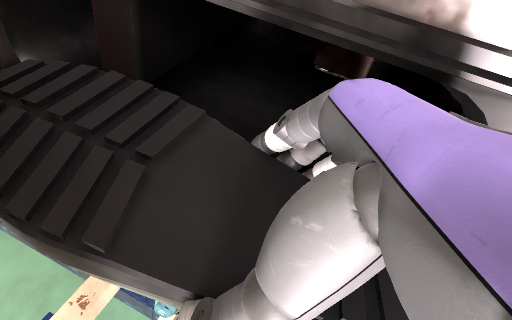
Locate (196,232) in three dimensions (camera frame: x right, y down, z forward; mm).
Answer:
(-28, 34, 155)

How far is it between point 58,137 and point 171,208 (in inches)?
2.77

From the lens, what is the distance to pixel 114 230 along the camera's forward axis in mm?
141

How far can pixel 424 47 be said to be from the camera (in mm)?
152

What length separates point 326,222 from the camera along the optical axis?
0.081 m

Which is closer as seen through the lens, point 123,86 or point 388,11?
point 388,11

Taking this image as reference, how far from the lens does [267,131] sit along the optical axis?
0.599 feet

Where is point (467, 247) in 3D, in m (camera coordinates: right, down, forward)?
(0.034, 0.014, 0.054)

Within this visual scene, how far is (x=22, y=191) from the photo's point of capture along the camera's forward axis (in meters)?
0.144

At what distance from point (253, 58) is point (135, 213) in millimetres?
292

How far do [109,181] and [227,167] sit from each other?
2.31 inches

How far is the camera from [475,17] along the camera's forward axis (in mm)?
142

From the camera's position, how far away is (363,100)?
0.103m

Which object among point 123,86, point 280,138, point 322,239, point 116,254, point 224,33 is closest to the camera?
point 322,239

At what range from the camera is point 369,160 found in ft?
0.294

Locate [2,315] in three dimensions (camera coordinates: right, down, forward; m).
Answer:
(-1.112, 0.682, 1.457)

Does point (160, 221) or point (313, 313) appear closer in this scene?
point (313, 313)

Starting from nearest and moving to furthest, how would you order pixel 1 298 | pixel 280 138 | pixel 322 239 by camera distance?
pixel 322 239
pixel 280 138
pixel 1 298

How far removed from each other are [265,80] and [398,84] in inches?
5.82

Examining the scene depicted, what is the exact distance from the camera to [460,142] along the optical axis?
0.066 meters

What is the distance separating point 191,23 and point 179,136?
0.188m

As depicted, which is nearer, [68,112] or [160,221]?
[160,221]

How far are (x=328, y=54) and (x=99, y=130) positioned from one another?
8.64 inches
